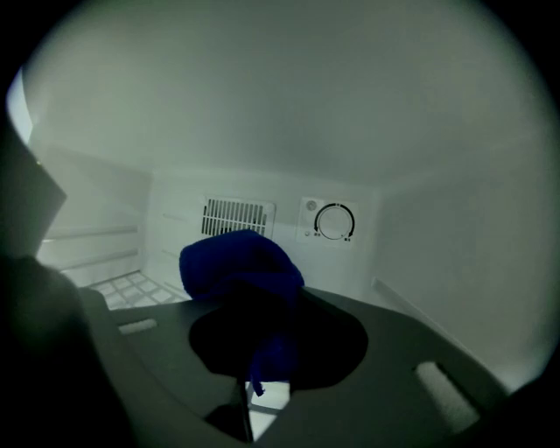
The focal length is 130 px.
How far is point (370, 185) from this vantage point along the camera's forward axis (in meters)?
0.119

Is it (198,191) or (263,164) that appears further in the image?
(198,191)

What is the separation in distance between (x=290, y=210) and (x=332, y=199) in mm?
48

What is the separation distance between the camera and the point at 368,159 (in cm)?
8.5

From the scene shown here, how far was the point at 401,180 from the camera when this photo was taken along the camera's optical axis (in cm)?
9.1

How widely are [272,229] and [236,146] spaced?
0.092m

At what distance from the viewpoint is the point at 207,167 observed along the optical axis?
0.142 meters

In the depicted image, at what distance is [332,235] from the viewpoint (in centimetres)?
14.1

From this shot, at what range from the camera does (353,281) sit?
13.7 centimetres

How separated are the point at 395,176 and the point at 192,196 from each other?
0.232 meters

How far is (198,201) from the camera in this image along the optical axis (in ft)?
0.521

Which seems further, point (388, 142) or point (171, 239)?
point (171, 239)

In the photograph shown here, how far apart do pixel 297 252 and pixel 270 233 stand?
37mm

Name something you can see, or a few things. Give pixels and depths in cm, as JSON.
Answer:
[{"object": "dial", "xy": [334, 220], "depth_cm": 14.1}, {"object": "dark blue cloth", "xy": [241, 262], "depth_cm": 9.0}, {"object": "vent", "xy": [238, 215], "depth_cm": 15.4}]

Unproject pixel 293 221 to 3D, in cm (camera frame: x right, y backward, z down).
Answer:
(1.2, -14.7, 0.1)

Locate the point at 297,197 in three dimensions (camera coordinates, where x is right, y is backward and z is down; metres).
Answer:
(0.017, -0.144, -0.026)

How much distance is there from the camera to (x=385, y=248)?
0.112 m

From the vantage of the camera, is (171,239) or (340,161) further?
(171,239)
